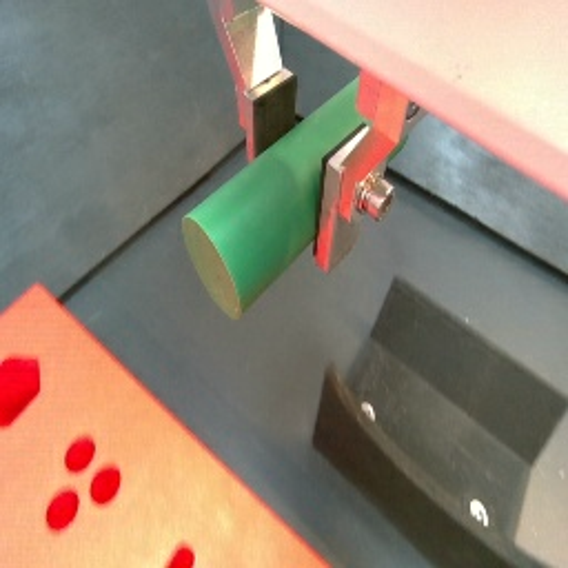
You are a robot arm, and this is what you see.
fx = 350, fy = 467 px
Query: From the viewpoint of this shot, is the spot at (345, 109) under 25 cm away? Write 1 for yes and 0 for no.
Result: 1
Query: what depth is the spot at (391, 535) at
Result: 20.7 cm.
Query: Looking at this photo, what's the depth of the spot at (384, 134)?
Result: 9.3 cm.
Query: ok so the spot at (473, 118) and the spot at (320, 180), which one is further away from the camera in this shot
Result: The spot at (320, 180).
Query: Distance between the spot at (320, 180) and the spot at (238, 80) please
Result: 4.0 cm.
